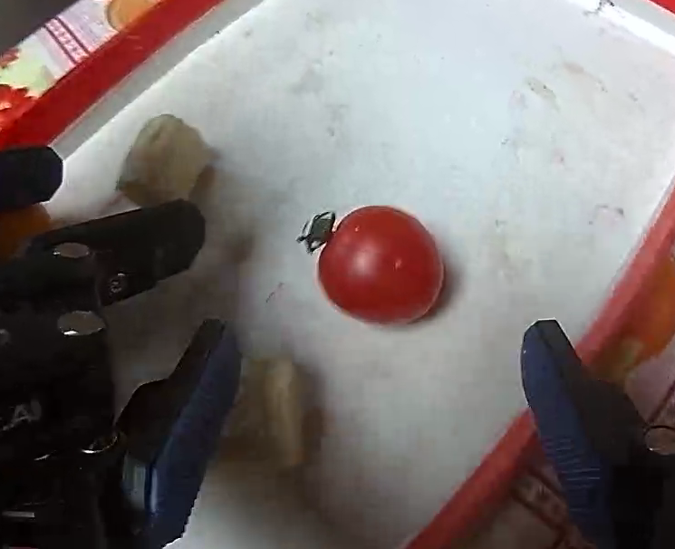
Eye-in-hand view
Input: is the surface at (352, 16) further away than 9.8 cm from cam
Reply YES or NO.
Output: YES
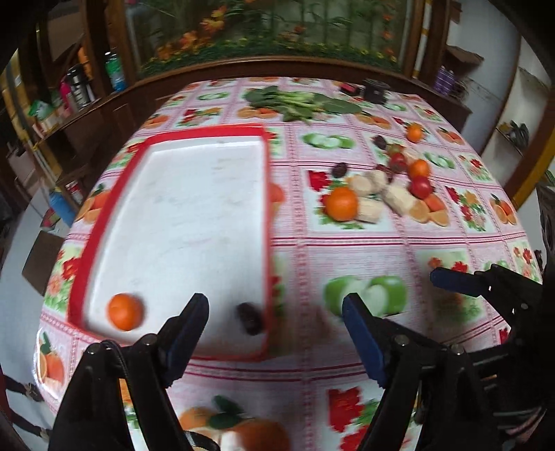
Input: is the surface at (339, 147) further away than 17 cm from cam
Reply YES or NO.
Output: YES
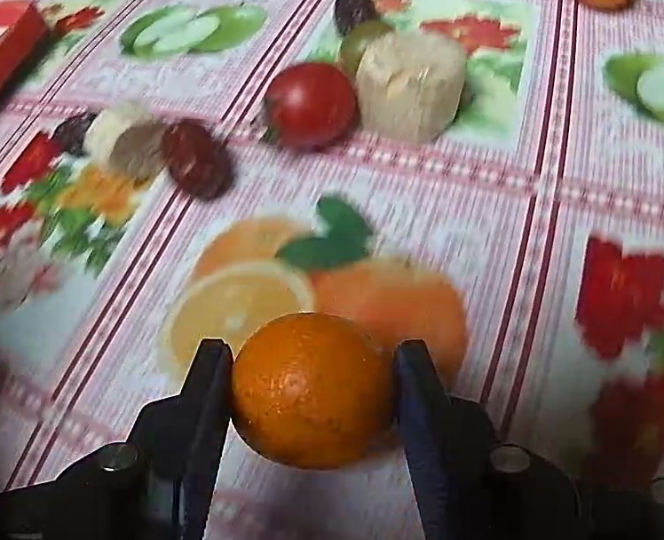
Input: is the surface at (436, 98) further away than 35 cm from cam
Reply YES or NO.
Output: NO
